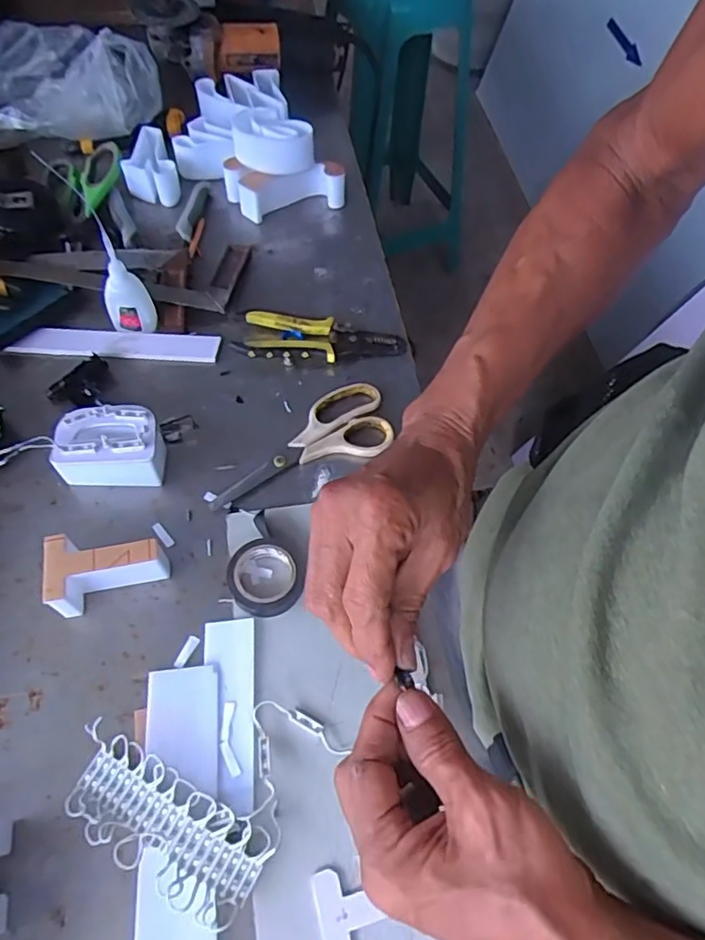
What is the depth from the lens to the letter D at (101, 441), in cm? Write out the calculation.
Edges: (49, 453), (167, 453)
Actual size parallel to the image plane ≈ 10.2 cm
Apparent size = 167 − 49 = 118 px
Focal length ≈ 600 px
Depth = focal length × actual size ÷ apparent size = 600 × 10.2 ÷ 118 = 51.9 cm
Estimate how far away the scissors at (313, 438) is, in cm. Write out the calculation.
Edges: (210, 502), (392, 440)
Actual size parallel to the image plane ≈ 17.8 cm
Apparent size = √((392 − 210)² + (502 − 440)²) = 192 px
Depth = focal length × actual size ÷ apparent size = 600 × 17.8 ÷ 192 = 55.6 cm
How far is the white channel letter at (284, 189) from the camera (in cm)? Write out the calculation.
Edges: (225, 190), (345, 194)
Actual size parallel to the image plane ≈ 14.2 cm
Apparent size = √((345 − 225)² + (194 − 190)²) = 120 px
Depth = focal length × actual size ÷ apparent size = 600 × 14.2 ÷ 120 = 71.0 cm
